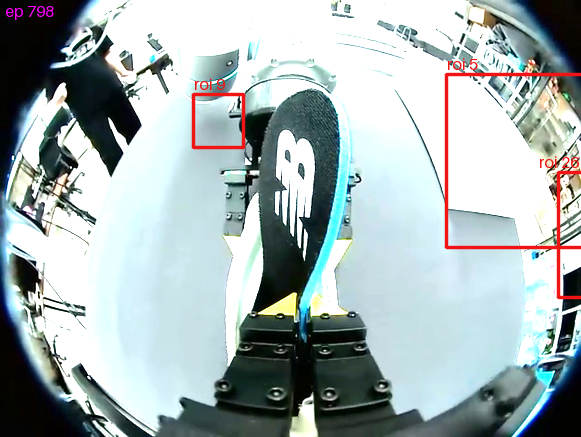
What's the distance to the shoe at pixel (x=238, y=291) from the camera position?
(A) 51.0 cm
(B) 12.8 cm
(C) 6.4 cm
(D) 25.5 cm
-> B
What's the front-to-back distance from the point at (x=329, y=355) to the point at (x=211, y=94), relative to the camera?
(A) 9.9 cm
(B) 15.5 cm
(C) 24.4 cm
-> B
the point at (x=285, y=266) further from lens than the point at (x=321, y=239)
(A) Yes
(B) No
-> A
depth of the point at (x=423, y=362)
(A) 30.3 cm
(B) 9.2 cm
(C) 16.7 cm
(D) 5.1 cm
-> C
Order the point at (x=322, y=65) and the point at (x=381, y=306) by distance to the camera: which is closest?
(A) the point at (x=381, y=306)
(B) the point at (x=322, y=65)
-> B
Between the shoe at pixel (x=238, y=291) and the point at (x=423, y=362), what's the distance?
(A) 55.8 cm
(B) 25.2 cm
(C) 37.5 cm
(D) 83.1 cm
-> B
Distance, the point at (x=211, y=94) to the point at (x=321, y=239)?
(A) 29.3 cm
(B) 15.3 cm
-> A
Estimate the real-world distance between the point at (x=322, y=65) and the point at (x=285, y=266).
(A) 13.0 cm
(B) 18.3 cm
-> B
